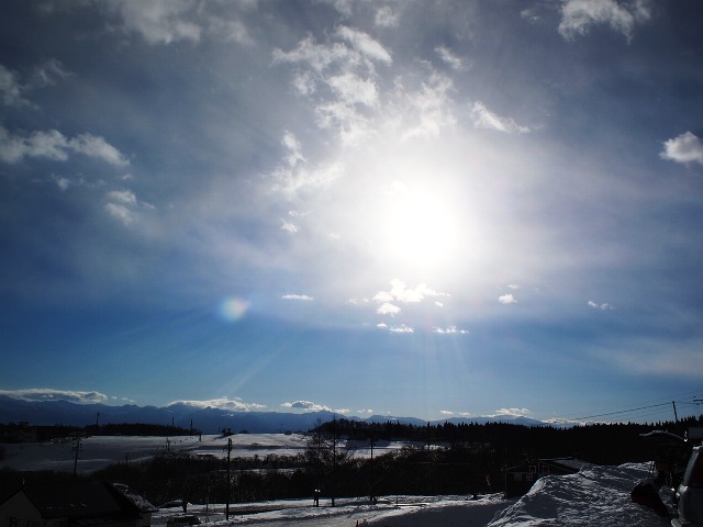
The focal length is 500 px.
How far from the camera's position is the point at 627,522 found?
1388cm

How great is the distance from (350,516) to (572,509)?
3975 centimetres

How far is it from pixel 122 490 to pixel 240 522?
41.2 ft

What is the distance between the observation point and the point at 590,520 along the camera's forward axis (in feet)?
46.2

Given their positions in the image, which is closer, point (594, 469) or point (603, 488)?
point (603, 488)

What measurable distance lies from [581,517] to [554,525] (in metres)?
1.52

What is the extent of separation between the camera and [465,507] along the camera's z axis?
107 ft

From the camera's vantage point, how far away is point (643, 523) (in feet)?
44.9

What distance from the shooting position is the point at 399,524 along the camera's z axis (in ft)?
94.2

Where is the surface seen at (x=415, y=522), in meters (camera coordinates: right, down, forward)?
(3.81, 15.35, 29.86)

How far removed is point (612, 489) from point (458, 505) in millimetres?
16091

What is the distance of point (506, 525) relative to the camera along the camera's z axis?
1422 centimetres

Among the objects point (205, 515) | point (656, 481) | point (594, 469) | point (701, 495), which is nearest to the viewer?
point (701, 495)

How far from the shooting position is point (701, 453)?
26.7 feet

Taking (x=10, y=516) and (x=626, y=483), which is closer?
(x=626, y=483)

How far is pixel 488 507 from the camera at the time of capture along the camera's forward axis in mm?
32781

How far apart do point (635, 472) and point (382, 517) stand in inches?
591

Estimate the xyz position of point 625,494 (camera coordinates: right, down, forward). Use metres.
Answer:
(9.78, 8.25, 17.95)

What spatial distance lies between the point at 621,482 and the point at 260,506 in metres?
63.5

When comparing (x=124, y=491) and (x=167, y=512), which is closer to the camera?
(x=124, y=491)

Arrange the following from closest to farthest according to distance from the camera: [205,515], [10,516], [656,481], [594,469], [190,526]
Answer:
[656,481] < [594,469] < [10,516] < [190,526] < [205,515]

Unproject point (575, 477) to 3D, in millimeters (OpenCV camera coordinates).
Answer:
(9292, 8881, 20922)

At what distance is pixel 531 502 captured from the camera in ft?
54.0
